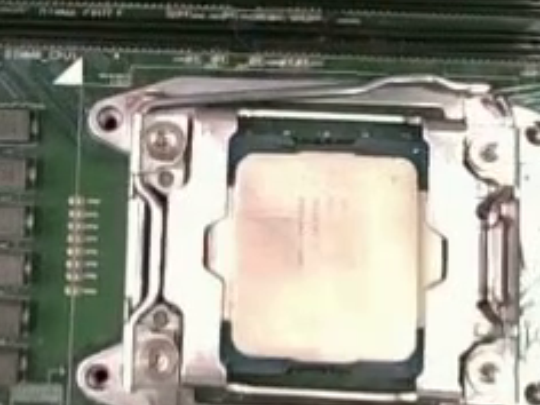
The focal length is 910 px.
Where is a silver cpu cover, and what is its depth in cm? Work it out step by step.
Location: (335, 261)
Opposite edges: (129, 256), (520, 256)
Span in pixels = 520 - 129 = 391 px
Real span ~ 8.3 cm
Depth = focal length * real span / span in pixels = 910 * 8.3 / 391 = 19.3 cm
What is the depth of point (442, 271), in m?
0.190
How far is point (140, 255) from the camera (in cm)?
19.3
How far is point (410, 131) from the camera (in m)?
0.195
